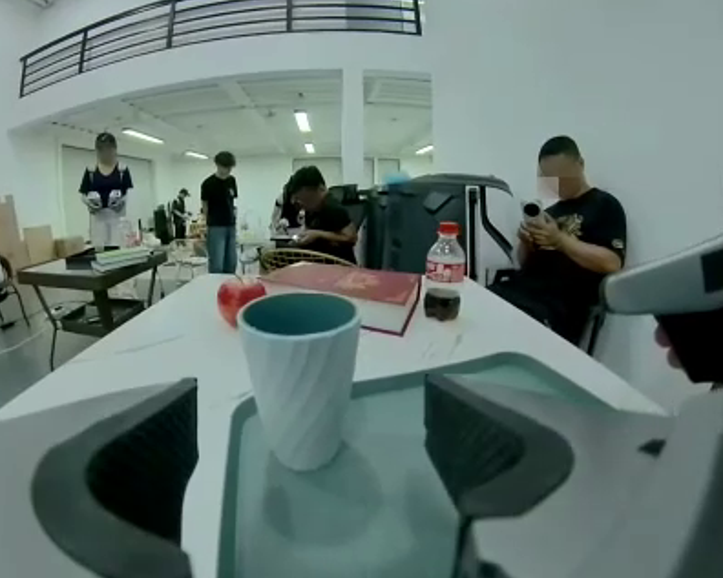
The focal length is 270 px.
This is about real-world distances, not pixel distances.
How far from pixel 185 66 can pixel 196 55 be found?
0.183m

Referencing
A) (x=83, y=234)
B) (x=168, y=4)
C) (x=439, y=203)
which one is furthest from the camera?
(x=83, y=234)

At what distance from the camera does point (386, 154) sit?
5582mm

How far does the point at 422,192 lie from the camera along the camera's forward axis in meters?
1.326

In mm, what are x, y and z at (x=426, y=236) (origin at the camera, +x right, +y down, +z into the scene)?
(331, -261, 1382)

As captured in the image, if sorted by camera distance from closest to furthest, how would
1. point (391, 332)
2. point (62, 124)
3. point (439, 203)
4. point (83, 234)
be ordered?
point (391, 332), point (439, 203), point (62, 124), point (83, 234)

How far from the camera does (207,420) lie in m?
0.242

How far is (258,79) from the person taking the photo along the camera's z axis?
2411 millimetres

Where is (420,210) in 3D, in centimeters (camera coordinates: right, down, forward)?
(30.4, -38.5, 135.0)

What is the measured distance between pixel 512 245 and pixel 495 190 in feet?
1.041

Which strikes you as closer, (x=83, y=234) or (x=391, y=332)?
(x=391, y=332)

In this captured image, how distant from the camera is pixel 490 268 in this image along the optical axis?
1441 millimetres

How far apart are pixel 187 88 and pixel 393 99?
111.91 inches

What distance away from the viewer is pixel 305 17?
7.256 ft

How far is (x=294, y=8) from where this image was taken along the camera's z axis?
7.056ft

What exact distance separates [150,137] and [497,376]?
6176 mm

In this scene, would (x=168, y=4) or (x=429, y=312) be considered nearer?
(x=429, y=312)

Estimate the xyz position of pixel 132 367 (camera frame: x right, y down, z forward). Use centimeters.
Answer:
(-29.5, 11.7, 28.8)

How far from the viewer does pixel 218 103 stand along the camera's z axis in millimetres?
3193

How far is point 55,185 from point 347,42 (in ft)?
18.246

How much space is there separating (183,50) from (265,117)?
2.083 metres

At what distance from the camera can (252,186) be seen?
5.918m
